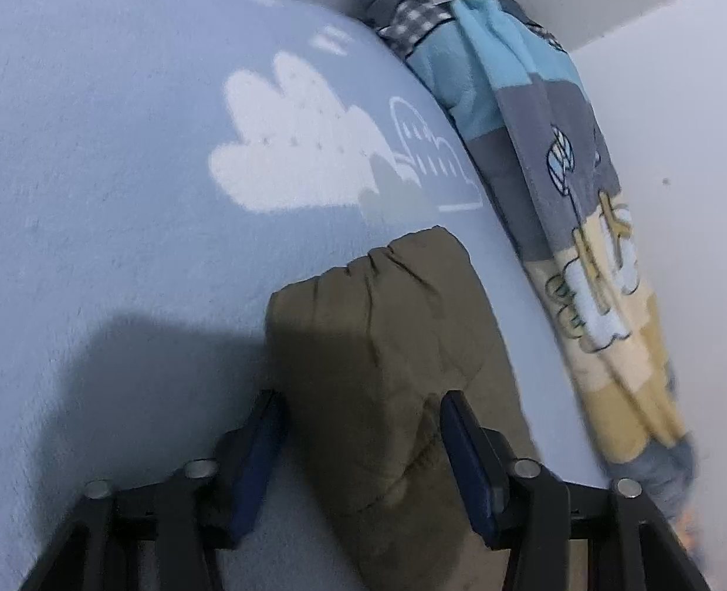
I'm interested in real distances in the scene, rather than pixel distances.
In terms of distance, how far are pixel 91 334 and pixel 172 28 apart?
160mm

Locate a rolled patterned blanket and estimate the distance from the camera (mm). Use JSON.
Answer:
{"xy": [560, 195], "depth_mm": 287}

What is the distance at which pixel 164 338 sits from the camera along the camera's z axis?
0.092 meters

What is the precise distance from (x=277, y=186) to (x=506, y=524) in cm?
14.2

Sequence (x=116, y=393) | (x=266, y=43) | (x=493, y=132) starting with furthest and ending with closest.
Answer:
1. (x=493, y=132)
2. (x=266, y=43)
3. (x=116, y=393)

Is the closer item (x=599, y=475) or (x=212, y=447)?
(x=212, y=447)

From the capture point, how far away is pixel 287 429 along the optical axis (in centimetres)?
10.6

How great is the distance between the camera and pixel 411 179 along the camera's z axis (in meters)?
0.232

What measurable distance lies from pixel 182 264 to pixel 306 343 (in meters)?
0.047

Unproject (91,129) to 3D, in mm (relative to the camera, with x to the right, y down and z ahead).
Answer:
(-96, -59, 90)

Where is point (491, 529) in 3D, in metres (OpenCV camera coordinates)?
(0.027, 0.048, 0.060)

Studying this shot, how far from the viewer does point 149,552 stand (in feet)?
0.205

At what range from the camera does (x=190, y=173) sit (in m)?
0.116

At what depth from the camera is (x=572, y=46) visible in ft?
1.888

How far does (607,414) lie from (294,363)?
0.379 metres

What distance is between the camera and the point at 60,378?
0.218ft

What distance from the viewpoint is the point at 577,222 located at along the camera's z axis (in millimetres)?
294

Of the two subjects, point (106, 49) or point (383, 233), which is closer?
point (106, 49)
